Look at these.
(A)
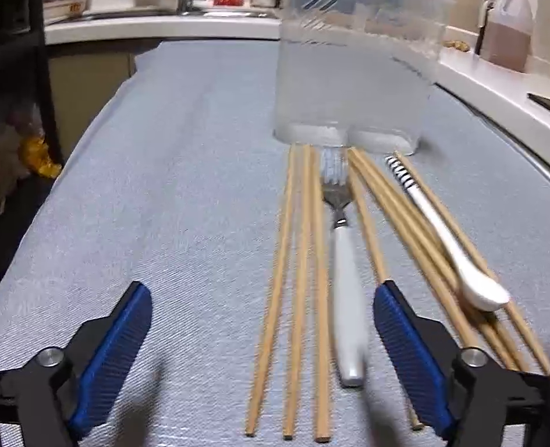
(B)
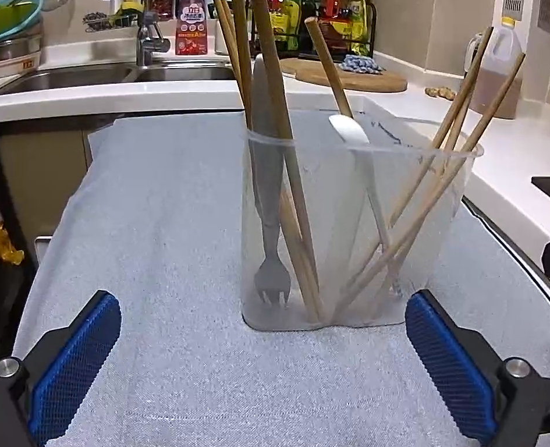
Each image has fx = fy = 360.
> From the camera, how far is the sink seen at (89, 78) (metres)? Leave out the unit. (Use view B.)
0.878
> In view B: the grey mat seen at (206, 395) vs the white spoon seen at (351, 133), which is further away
grey mat
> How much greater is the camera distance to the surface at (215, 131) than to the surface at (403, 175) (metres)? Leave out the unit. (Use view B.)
0.386
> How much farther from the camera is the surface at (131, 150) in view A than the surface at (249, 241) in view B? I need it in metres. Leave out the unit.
0.053
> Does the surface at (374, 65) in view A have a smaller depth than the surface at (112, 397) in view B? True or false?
False
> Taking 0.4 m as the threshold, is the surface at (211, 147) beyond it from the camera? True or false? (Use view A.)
False
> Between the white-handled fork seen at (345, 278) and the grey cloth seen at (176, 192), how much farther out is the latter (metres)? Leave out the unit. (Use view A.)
0.062
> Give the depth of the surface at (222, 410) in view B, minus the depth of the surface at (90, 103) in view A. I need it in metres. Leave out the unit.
-0.545
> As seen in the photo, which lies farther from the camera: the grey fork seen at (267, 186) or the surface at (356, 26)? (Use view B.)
surface at (356, 26)
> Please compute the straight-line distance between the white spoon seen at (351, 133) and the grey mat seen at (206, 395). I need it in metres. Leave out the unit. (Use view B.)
0.184
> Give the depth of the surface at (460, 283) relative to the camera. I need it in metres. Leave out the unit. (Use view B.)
0.316
